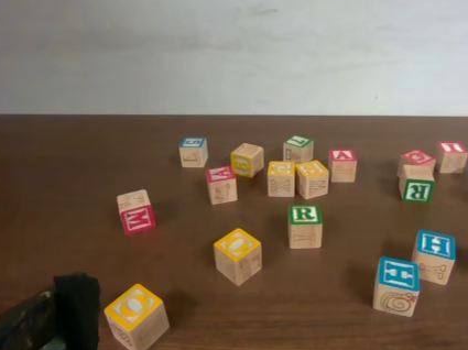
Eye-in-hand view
The breadth of the cube at (135, 313) is about 4.0 centimetres.
